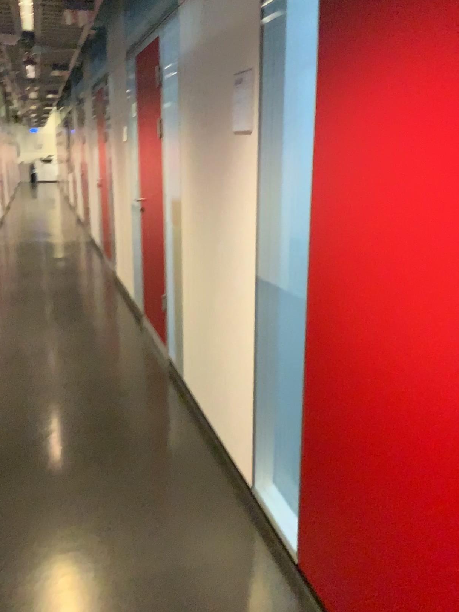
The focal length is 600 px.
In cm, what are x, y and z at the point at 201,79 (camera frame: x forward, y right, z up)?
(269, -12, 102)

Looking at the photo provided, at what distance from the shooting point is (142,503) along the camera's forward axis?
252cm

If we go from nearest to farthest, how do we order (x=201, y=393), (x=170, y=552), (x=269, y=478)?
(x=170, y=552), (x=269, y=478), (x=201, y=393)

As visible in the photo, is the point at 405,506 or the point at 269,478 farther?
the point at 269,478

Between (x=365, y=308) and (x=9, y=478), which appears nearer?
(x=365, y=308)

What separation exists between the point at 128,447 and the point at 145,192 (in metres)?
1.87

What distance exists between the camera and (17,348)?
14.6 ft

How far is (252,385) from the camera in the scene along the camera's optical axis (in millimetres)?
2422

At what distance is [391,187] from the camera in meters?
1.32

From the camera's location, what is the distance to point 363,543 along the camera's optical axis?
5.09ft

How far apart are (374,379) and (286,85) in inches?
42.7

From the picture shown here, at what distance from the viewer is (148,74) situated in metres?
3.80

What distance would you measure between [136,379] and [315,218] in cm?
246

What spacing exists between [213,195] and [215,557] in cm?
146

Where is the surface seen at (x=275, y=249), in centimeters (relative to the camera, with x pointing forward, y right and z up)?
(222, 17, 21)

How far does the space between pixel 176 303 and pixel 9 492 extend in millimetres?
1385

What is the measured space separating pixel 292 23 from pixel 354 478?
4.54 feet

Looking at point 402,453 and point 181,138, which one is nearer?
point 402,453

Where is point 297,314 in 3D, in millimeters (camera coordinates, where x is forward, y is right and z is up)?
(2119, 241, -30)

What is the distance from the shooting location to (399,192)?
1.29 metres

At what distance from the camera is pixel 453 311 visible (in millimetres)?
1154

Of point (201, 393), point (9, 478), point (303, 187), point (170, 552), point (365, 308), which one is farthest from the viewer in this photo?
point (201, 393)

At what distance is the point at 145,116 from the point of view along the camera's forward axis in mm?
3986
